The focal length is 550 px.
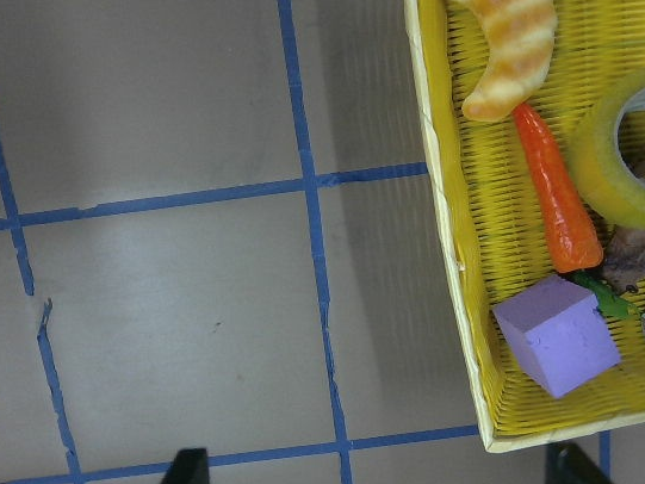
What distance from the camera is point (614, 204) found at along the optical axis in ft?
1.267

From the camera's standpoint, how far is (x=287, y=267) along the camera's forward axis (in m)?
0.459

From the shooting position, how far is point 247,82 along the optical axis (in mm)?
431

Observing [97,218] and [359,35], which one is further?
[97,218]

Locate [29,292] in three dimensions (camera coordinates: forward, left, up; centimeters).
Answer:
(46.5, 24.5, -4.2)

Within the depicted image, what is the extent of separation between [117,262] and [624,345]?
43.3 cm

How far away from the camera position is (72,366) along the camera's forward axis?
0.478 m

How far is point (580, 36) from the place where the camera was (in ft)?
1.376

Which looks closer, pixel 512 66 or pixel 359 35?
pixel 512 66

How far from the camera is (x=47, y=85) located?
432mm

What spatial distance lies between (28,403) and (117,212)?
0.193m

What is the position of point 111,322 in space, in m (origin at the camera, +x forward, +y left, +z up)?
(0.470, 0.178, -0.068)

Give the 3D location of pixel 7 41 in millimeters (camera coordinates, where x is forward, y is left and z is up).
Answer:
(426, 238, 152)

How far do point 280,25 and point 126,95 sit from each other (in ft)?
0.427

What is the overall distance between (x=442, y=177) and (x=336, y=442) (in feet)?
0.854

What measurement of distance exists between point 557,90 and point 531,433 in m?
0.263

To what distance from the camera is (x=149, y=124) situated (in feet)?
1.435

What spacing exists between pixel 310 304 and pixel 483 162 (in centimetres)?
18.1

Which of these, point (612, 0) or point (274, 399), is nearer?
point (612, 0)

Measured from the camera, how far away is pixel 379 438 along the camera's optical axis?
48.9 cm

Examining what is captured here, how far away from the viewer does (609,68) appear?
0.424m
